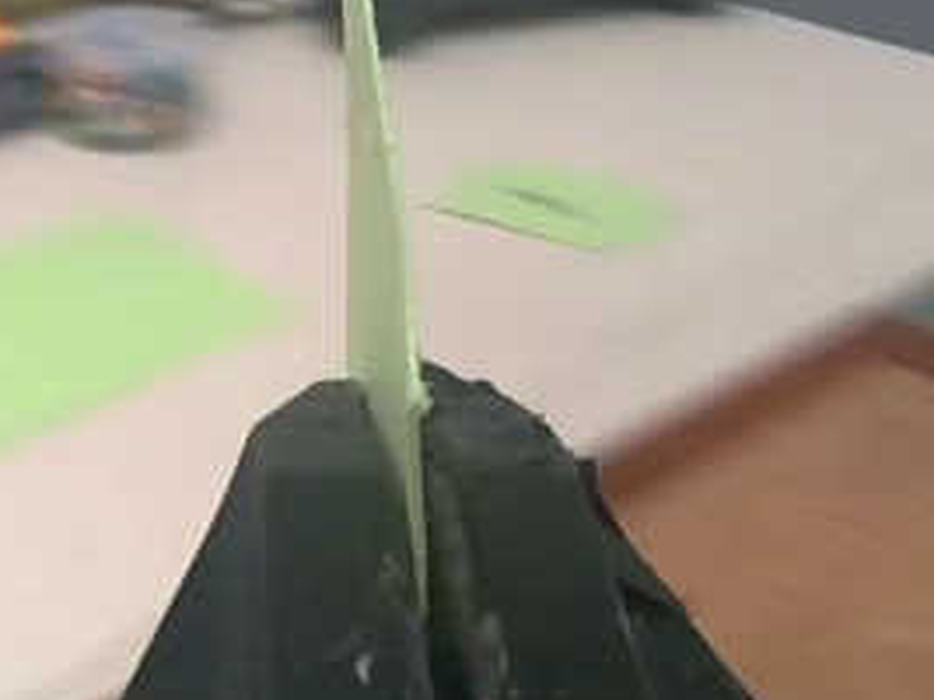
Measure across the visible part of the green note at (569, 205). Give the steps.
True size: about 8.2 cm
Edge pixels: (455, 179), (667, 228)
Size in pixels = sqrt((667 - 455)^2 + (228 - 179)^2) = 218 px
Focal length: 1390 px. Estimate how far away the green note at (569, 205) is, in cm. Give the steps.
Depth = focal length * true size / size in pixels = 1390 * 8.2 / 218 = 52.3 cm
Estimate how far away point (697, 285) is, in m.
0.455
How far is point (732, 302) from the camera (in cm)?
44.5
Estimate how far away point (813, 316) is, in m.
0.435
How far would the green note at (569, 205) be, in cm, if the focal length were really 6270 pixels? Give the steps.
Depth = focal length * true size / size in pixels = 6270 * 8.2 / 218 = 235.8 cm
